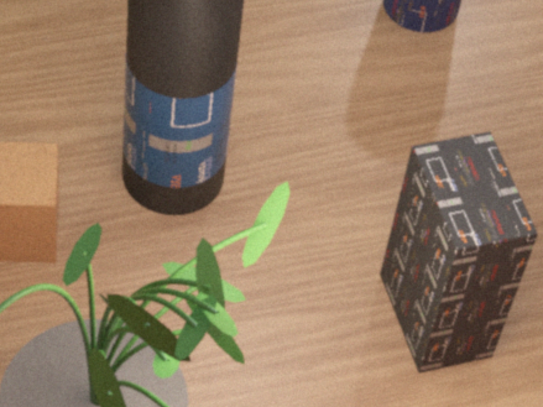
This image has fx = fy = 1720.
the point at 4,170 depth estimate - 1.4 meters
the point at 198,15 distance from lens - 1.3 meters
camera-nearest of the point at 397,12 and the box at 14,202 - the box at 14,202
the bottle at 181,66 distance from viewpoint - 1.3 meters
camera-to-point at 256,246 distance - 1.1 meters
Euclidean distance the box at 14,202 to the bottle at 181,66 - 0.2 meters
